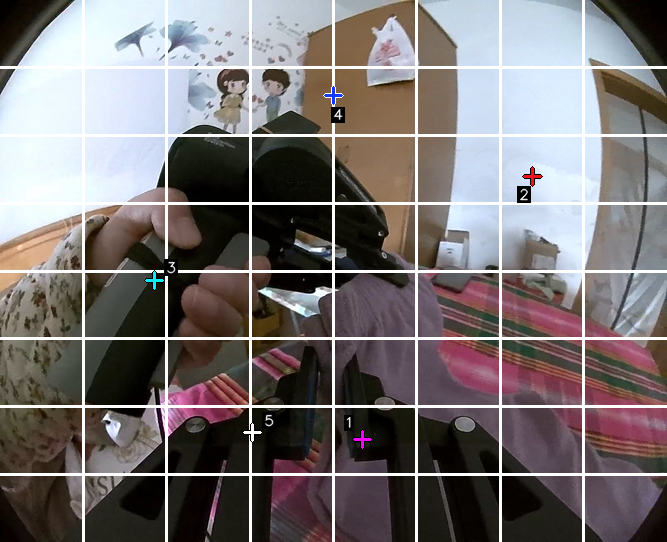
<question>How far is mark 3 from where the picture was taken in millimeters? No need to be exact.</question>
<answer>77 mm.</answer>
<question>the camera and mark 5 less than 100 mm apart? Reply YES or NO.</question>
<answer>YES.</answer>
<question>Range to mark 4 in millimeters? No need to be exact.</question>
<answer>1177 mm.</answer>
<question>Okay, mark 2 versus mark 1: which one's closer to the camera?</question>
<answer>Mark 1.</answer>
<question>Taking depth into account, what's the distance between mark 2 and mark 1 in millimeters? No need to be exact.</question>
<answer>1605 mm.</answer>
